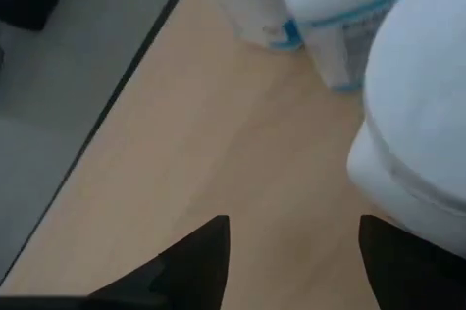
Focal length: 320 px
### fingertips—the shelf board at (196, 143) distance?
About 67 millimeters

